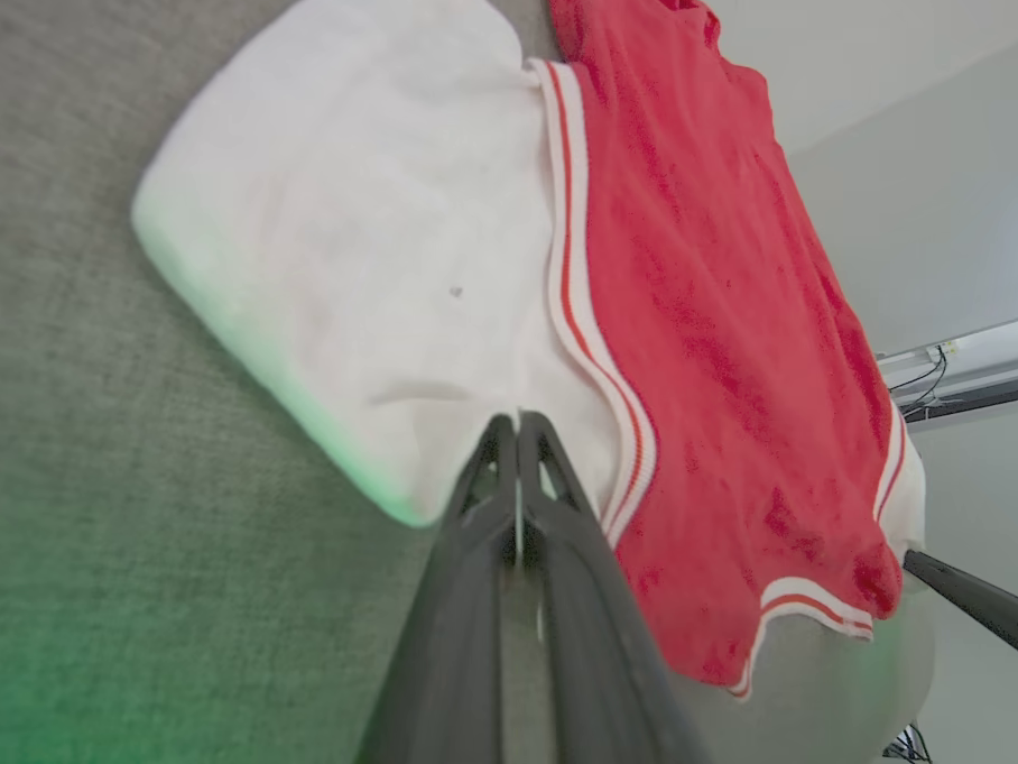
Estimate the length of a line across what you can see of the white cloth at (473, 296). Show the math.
Actual span ≈ 12.6 cm
Endpoints: (241, 51), (618, 450)
Span in pixels = √((618 − 241)² + (450 − 51)²) = 549 px
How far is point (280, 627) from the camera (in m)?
0.097
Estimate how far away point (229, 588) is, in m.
0.092
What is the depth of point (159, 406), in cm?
8.9
